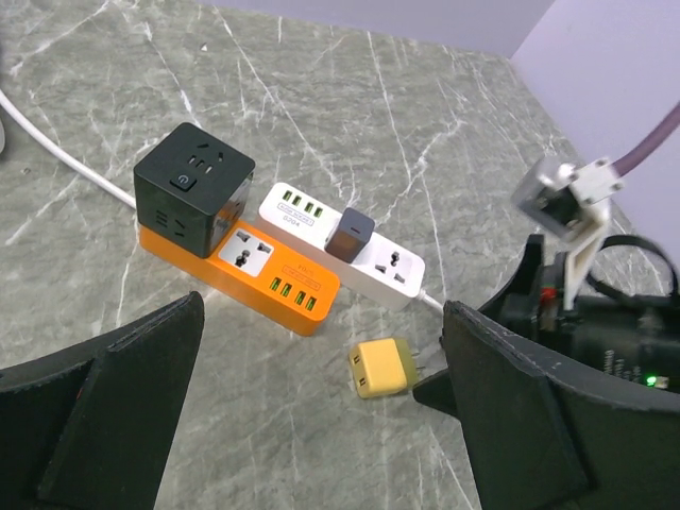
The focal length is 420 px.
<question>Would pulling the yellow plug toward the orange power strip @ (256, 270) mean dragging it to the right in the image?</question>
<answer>No.</answer>
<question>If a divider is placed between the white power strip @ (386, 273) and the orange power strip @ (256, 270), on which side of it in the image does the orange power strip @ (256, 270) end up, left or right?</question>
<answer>Left.</answer>
